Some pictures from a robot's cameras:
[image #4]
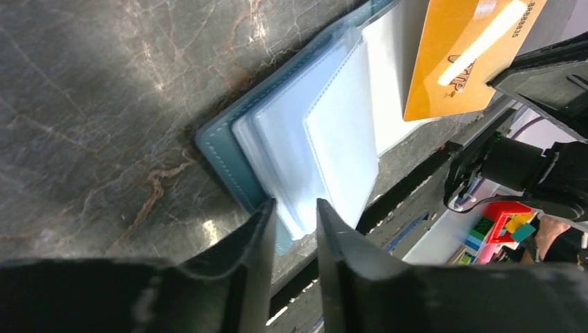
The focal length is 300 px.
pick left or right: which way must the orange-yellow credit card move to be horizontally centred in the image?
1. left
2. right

1

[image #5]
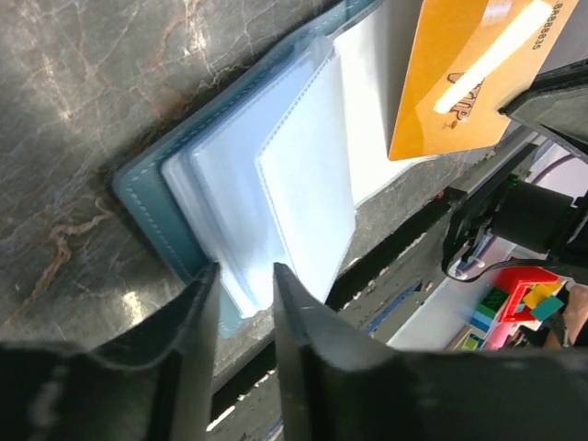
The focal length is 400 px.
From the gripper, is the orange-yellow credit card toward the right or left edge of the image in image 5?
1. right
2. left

1

